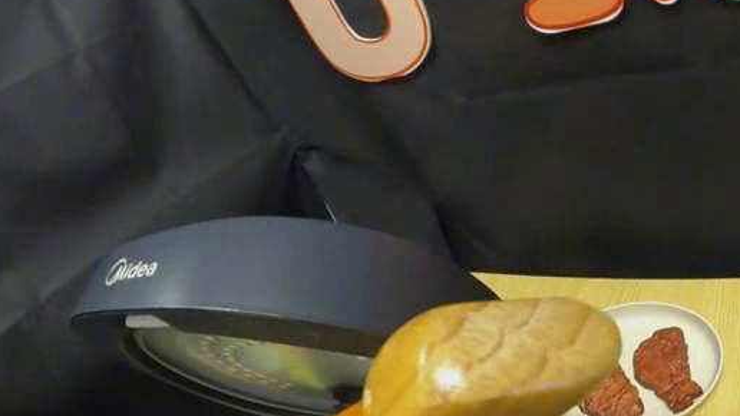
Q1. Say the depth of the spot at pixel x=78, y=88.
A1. 82.6 centimeters

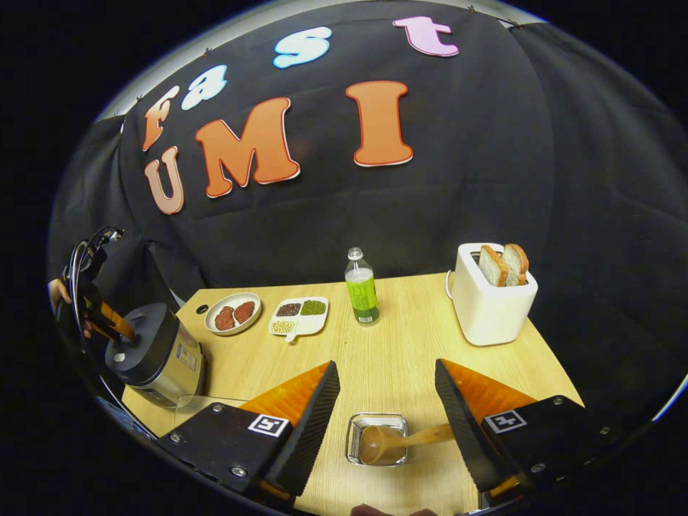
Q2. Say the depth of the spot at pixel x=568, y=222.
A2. 42.6 centimeters

